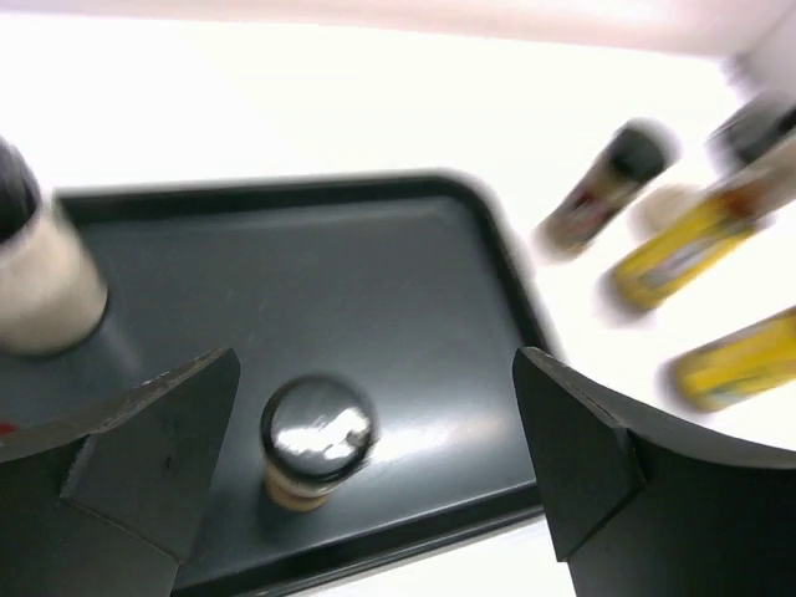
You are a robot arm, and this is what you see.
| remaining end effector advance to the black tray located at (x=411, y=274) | 0.151 m |
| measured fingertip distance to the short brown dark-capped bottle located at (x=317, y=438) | 0.047 m |
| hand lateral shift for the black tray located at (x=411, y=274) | Right: 0.020 m |
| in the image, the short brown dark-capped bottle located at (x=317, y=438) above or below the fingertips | Below |
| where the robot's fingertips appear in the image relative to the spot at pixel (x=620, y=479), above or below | Above |
